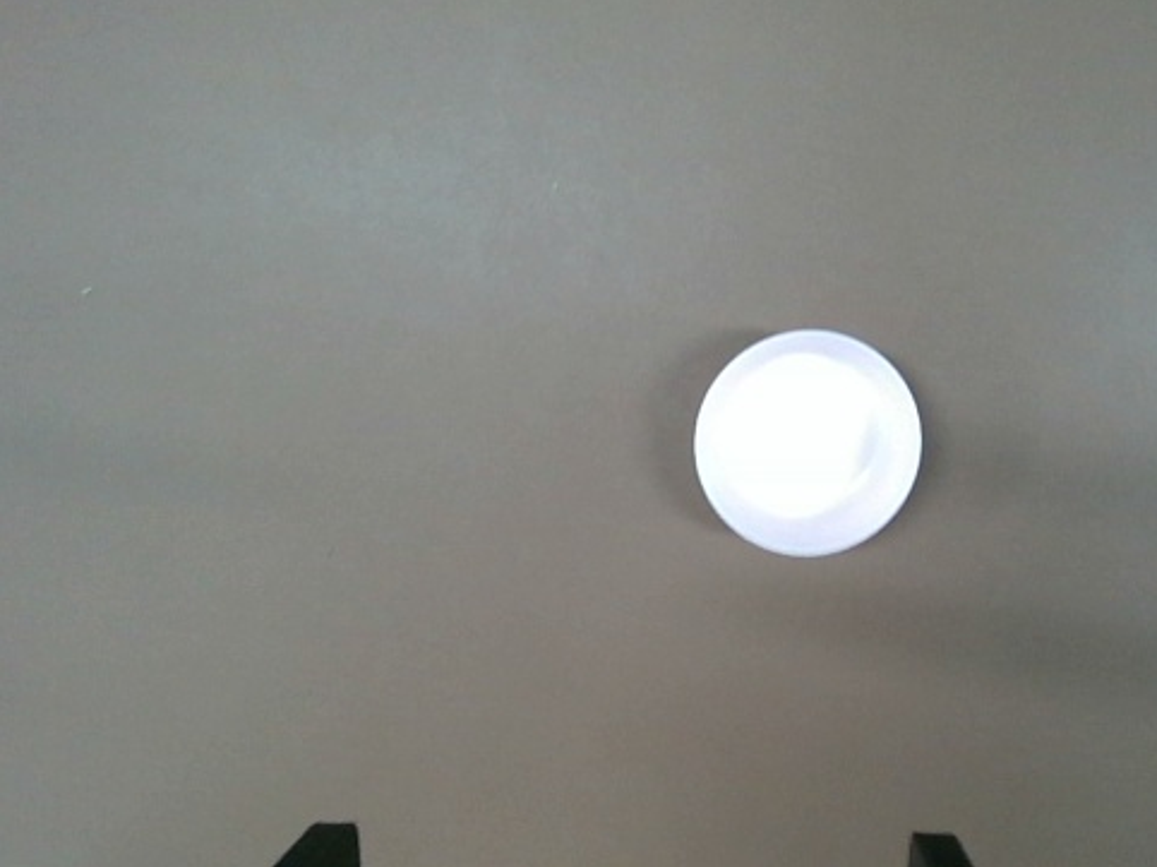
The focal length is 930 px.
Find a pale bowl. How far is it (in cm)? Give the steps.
Location: (807, 445)
Opposite edges: (692, 443), (922, 443)
Size in pixels = 922 - 692 = 230 px
Real size ≈ 12.5 cm
Depth = focal length * real size / size in pixels = 930 * 12.5 / 230 = 50.5 cm
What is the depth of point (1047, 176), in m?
0.504
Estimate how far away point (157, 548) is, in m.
0.578
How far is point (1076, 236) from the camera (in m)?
0.509
